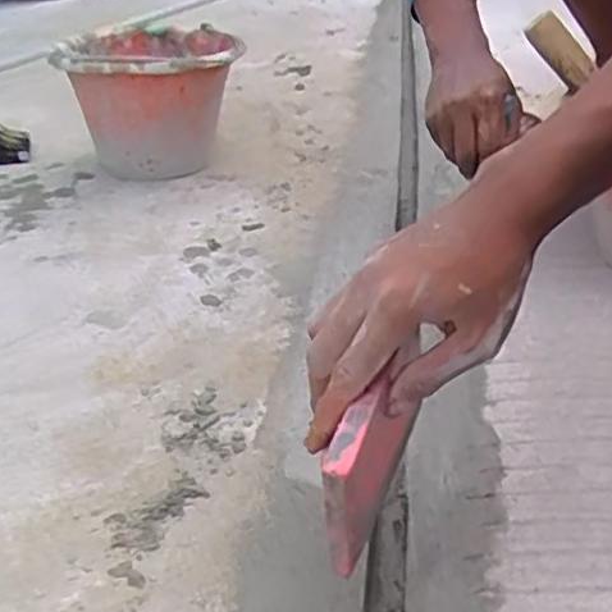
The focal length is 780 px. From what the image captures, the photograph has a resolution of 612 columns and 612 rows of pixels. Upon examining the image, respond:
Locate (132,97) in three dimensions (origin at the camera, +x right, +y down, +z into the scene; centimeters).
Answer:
(-20.8, -24.9, 93.3)

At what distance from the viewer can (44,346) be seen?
2.219 ft

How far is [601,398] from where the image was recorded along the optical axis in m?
0.601

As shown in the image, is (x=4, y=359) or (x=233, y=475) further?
(x=4, y=359)

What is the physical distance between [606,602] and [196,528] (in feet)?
0.821

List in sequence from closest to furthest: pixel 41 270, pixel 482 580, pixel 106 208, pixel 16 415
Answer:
pixel 482 580, pixel 16 415, pixel 41 270, pixel 106 208

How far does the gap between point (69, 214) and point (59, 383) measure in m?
0.345

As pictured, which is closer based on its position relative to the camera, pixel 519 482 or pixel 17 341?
pixel 519 482

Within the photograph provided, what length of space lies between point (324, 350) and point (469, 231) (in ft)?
0.323

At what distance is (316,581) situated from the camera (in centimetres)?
46.7

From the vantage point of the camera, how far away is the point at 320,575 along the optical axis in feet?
1.544

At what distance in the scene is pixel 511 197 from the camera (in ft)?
1.349

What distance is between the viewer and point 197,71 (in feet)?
3.175

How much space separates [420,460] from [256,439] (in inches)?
4.78

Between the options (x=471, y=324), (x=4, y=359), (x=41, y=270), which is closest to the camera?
(x=471, y=324)

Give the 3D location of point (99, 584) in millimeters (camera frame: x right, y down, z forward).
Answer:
(-124, 168, 461)

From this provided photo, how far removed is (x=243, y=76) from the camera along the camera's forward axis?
153.2 centimetres

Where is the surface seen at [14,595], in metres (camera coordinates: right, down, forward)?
(-0.173, 0.172, 0.453)

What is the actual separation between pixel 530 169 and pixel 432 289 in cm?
8.5

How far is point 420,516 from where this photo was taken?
0.516 m

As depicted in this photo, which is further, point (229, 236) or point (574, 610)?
point (229, 236)

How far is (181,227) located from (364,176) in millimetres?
285

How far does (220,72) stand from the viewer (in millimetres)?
1013
